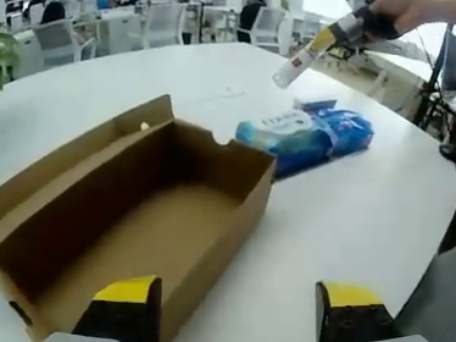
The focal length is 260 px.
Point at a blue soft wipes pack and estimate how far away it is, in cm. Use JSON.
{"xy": [302, 139], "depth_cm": 39.9}
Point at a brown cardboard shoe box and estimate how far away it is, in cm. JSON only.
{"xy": [143, 196], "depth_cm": 33.8}
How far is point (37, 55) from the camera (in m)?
2.066
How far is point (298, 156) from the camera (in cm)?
40.7
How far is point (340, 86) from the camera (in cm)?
84.0
